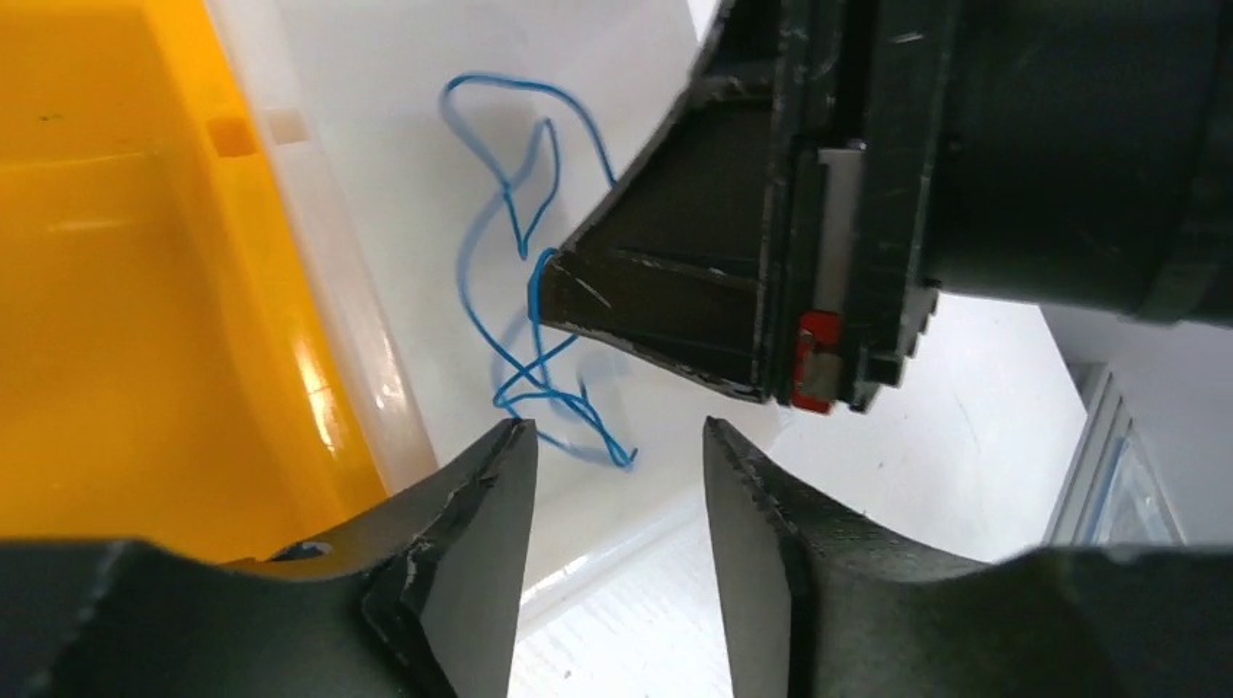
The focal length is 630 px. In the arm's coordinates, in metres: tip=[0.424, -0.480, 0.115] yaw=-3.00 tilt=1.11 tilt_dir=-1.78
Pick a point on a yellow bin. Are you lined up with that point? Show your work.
Yellow bin: at (182, 442)
Where the gripper would land, going straight down: (473, 431)
Error right in the picture ~ -0.084 m
Error up in the picture ~ -0.003 m
Picture right, in the arm's axes = (cos(yaw), sin(yaw)) = (cos(-3.00), sin(-3.00)) = (-0.990, -0.141)
Picture up, in the arm's axes = (-sin(yaw), cos(yaw)) = (0.141, -0.990)
Move = error right * picture right + error up * picture up = -0.084 * (-0.990, -0.141) + (-0.003) * (0.141, -0.990) = (0.083, 0.015) m
Target = tip + move = (0.424, -0.480) + (0.083, 0.015) = (0.507, -0.465) m
Distance to move = sqrt(0.083**2 + 0.015**2) = 0.084 m
Lined up (within 0.02 m)? 0.084 >= 0.02, so no
